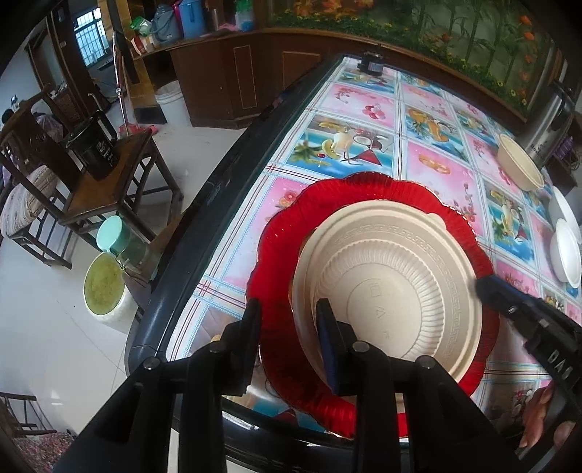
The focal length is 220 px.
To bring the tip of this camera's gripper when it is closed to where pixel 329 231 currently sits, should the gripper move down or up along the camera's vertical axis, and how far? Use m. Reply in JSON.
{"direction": "up", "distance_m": 0.044}

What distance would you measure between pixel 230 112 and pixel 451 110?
1356mm

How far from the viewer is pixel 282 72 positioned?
42.27 inches

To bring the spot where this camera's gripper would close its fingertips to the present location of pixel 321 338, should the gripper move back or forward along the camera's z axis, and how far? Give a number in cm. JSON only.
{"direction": "back", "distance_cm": 3.5}

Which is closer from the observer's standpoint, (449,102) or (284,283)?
(284,283)

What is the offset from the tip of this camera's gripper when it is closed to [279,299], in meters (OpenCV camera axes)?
(-0.005, -0.003, 0.001)

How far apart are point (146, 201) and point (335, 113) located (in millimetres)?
1214

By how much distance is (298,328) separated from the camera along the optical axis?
0.388ft

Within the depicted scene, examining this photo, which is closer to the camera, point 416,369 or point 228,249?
point 416,369

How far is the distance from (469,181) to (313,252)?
287 mm

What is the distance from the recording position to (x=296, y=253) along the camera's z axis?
0.475 ft

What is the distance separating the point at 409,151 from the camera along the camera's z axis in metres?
0.258

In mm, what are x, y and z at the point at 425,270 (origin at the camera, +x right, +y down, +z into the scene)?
(106, 19, 149)

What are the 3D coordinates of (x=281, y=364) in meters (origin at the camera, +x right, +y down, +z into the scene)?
(-0.004, 0.067, 0.115)

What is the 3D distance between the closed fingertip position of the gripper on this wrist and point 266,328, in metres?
0.020

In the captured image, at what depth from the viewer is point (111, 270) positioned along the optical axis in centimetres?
56.7

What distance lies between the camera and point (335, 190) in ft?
0.544

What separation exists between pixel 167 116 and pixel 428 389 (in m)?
2.009

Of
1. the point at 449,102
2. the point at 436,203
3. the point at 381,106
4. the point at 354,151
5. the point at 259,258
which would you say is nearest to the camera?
the point at 259,258

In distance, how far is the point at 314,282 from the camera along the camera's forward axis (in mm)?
140

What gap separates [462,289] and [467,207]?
16.2 centimetres

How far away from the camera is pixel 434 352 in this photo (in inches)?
4.88

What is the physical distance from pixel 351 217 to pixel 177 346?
16.7 cm

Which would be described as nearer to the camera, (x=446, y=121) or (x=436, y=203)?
(x=436, y=203)

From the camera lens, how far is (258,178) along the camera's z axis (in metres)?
0.231

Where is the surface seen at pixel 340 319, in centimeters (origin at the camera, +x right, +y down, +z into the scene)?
(3.6, 5.0, 14.5)

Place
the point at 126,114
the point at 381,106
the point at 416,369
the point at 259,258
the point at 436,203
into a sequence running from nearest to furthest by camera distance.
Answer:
the point at 416,369, the point at 259,258, the point at 436,203, the point at 381,106, the point at 126,114
